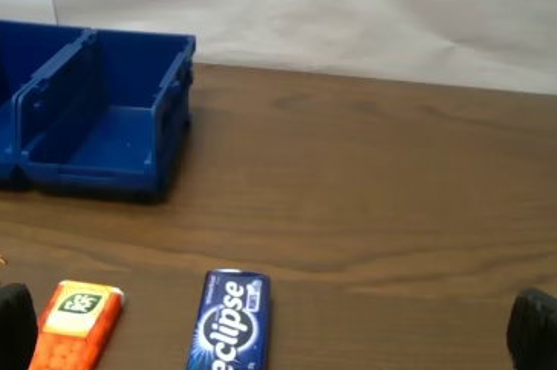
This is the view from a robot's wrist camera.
how much left or right till im lined up with the orange box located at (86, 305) left 0.108 meters
How far to go forward till I'm level with the orange box? about 0.125 meters
